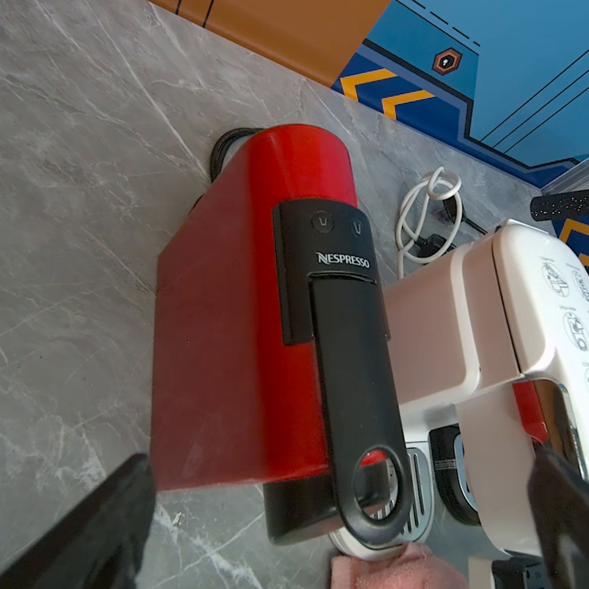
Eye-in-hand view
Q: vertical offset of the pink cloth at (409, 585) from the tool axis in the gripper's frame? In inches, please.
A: Down: 11.5 in.
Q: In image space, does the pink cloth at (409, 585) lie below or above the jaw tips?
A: Below.
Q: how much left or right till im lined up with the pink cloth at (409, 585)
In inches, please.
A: Right: 2.0 in.
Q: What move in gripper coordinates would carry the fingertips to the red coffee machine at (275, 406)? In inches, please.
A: Left: 1.3 in, then down: 2.5 in, then forward: 3.0 in.
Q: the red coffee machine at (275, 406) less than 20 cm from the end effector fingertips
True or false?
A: True.
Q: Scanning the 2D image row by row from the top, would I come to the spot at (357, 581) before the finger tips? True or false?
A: False.
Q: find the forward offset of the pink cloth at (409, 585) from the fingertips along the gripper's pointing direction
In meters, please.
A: Approximately 0.115 m.
